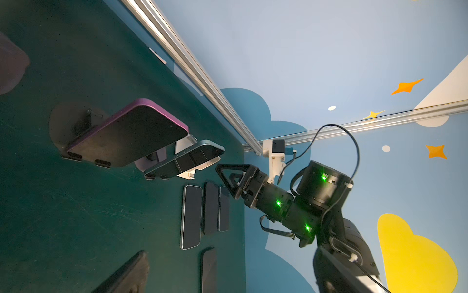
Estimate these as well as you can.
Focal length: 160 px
Which way should the gripper move sideways to bump into the teal-edged phone @ (187, 157), right or left, from the camera's view?
Answer:
left
Suppose you list the objects from nearest to farthest relative to the camera. Is the purple-edged phone @ (131, 131) listed earlier than the teal-edged phone @ (187, 157)?
Answer:
yes
